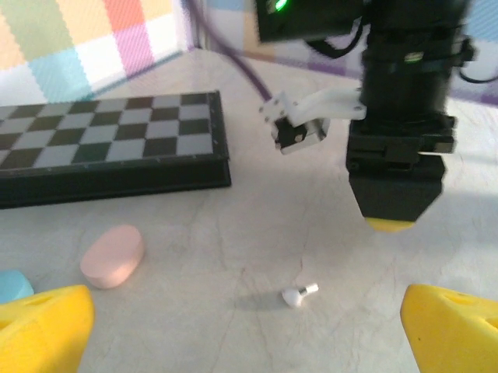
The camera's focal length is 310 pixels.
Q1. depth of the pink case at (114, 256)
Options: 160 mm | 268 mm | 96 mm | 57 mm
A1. 268 mm

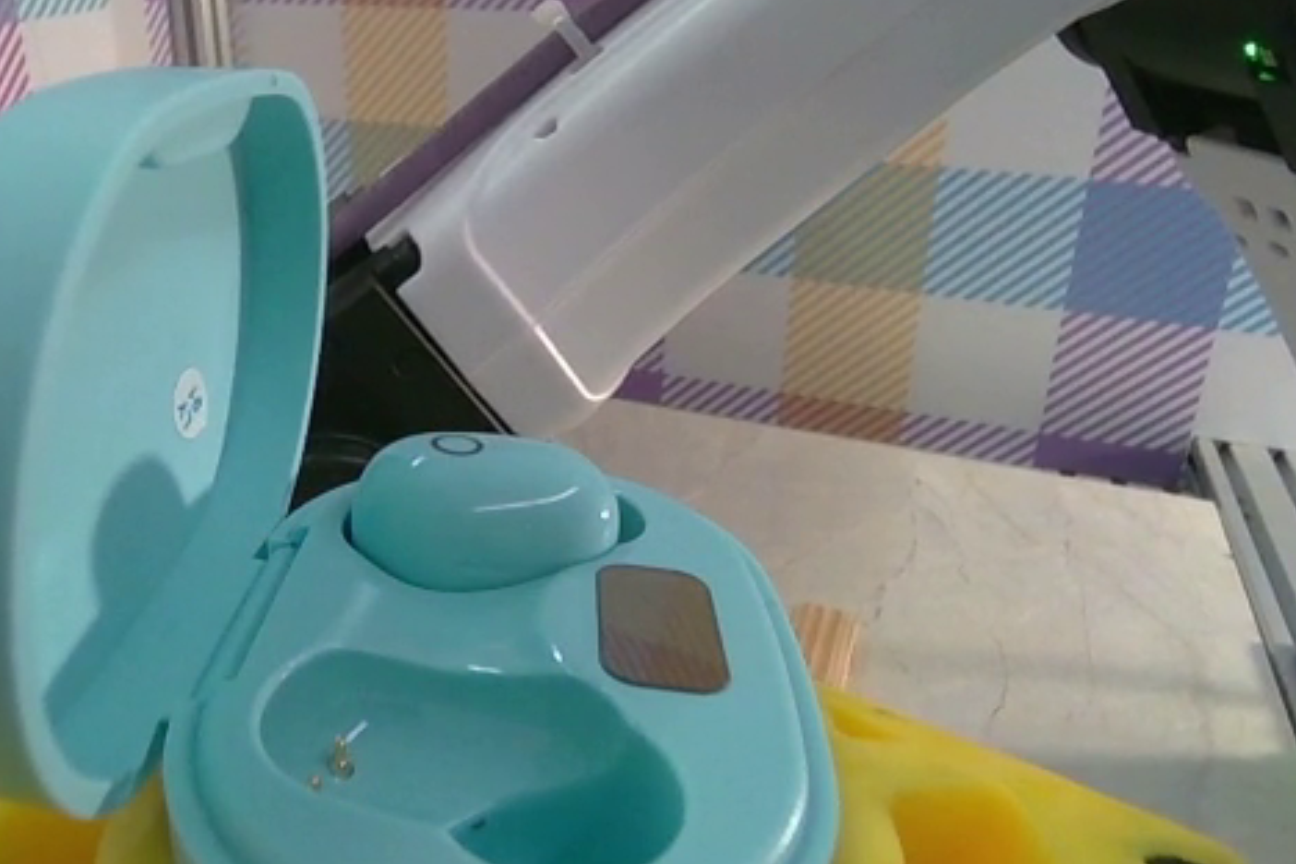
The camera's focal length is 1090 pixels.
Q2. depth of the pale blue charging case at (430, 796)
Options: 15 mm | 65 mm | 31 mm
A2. 65 mm

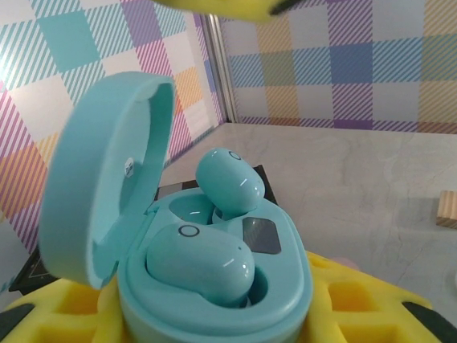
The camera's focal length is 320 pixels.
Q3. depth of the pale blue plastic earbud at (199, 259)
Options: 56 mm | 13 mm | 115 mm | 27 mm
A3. 56 mm

